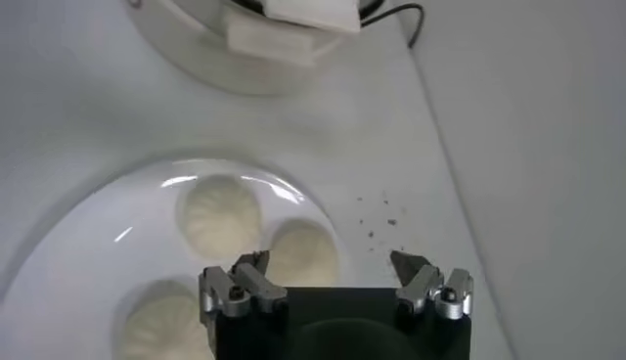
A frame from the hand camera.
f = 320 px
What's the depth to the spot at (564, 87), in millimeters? 399
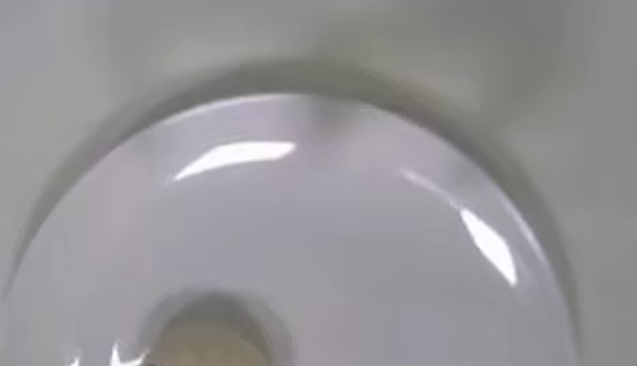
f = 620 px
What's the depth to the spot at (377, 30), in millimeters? 359
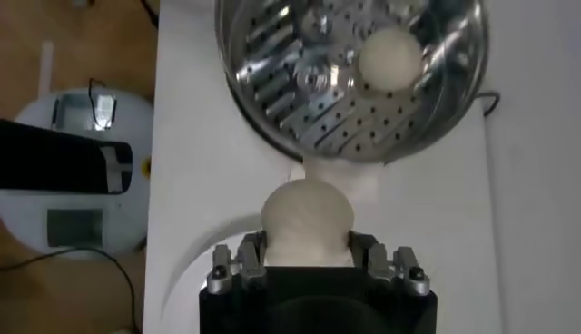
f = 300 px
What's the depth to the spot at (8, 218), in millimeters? 937
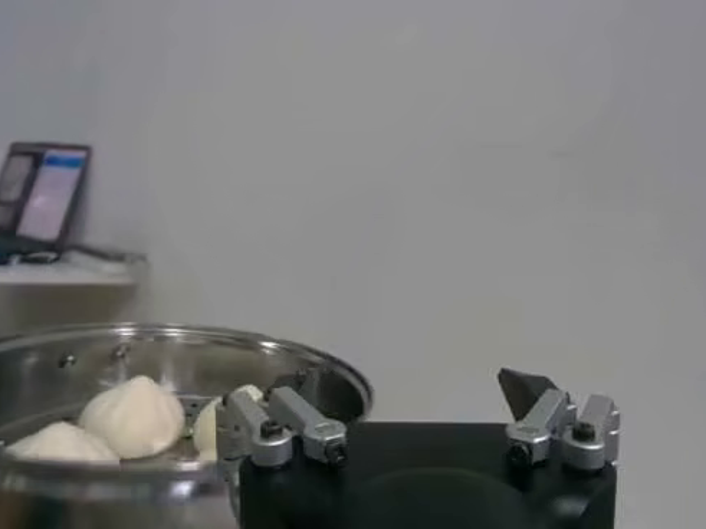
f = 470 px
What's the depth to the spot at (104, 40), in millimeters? 970
